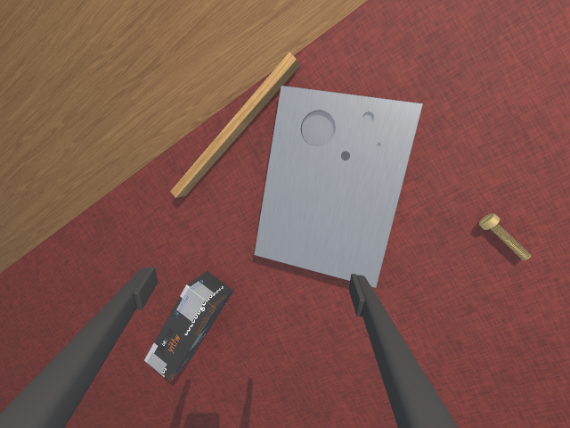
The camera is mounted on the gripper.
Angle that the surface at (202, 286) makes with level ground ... 90 deg
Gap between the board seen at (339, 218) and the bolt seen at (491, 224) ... 9 cm
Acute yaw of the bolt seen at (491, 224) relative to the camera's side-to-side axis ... 44 deg
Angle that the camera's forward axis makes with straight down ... 18 deg
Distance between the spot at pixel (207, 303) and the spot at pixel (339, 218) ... 20 cm
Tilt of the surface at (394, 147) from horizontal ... 0 deg
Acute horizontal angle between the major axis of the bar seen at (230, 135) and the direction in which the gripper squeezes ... 47 deg
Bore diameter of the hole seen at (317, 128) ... 4 cm
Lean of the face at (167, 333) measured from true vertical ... 90 deg
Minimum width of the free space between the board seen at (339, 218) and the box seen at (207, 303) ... 7 cm
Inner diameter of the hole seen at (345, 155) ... 1 cm
